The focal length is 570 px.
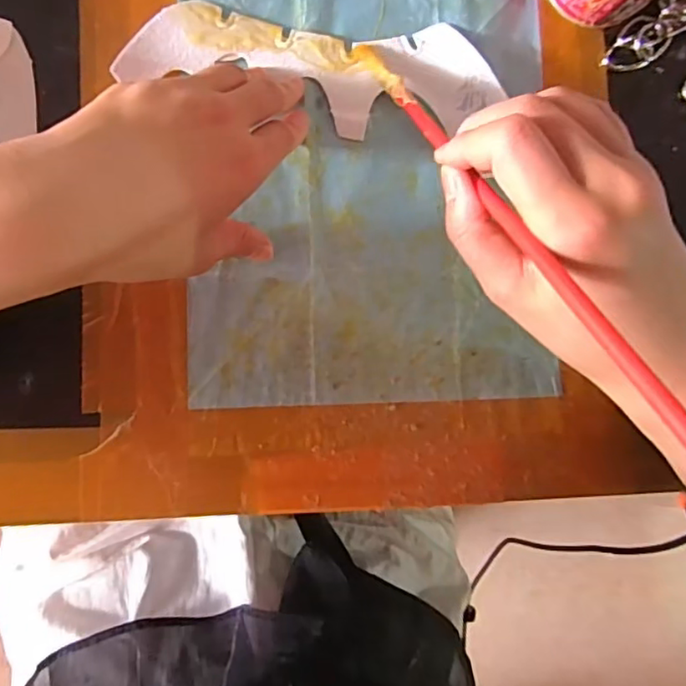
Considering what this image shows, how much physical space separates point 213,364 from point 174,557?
0.21 metres

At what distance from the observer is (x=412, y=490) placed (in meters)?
0.31

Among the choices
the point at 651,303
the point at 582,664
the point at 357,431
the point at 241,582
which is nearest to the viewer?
the point at 651,303

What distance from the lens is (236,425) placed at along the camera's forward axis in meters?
0.29

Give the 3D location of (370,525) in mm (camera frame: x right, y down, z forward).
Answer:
(20, 147, 486)

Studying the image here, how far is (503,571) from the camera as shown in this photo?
1158 millimetres

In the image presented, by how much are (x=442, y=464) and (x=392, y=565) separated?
20.1cm

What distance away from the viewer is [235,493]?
29.1 centimetres

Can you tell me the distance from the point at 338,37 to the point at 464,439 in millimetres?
230

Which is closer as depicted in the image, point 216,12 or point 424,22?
point 216,12

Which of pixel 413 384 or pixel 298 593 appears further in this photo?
pixel 298 593

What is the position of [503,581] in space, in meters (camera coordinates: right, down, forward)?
(0.294, 0.441, 1.162)

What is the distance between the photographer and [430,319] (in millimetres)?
316

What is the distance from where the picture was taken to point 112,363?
0.909 feet

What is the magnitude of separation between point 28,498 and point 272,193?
0.19 metres

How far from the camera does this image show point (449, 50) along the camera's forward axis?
1.025 ft

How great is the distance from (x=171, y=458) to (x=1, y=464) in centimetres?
8.1

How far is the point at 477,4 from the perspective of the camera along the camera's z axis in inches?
12.76

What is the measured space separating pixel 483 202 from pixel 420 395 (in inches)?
4.82

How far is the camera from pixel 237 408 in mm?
292

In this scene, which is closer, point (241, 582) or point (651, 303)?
point (651, 303)

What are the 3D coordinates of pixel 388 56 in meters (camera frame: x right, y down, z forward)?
(0.025, -0.159, 0.310)

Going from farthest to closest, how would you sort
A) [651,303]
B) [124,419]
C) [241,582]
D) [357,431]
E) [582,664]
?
[582,664] → [241,582] → [357,431] → [124,419] → [651,303]
